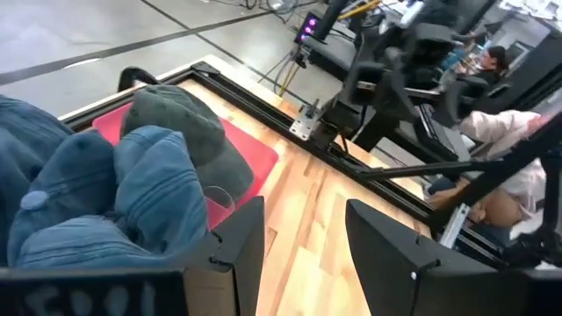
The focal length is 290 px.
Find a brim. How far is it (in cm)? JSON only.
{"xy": [226, 174], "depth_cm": 45.2}
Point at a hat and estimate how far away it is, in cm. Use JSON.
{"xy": [167, 108], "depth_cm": 36.9}
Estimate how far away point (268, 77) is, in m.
2.919
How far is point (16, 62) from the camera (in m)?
1.601
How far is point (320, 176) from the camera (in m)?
0.667
